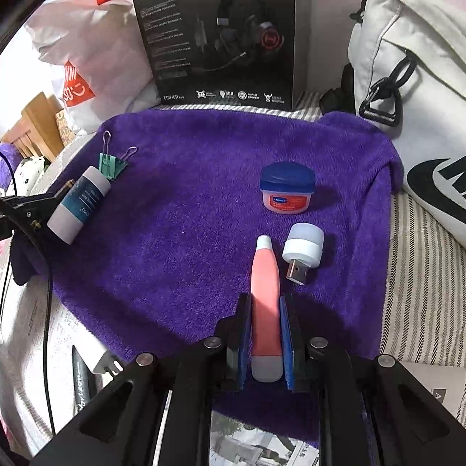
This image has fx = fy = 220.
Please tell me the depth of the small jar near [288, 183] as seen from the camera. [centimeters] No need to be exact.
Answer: Approximately 13 cm.
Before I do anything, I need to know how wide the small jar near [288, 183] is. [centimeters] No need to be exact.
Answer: I'd put it at 4 cm.
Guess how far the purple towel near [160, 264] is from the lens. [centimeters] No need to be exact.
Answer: Roughly 15 cm from the viewpoint.
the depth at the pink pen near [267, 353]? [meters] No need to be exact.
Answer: Its depth is about 0.10 m.
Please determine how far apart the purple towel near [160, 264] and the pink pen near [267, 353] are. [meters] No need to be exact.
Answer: Best guess: 0.10 m.
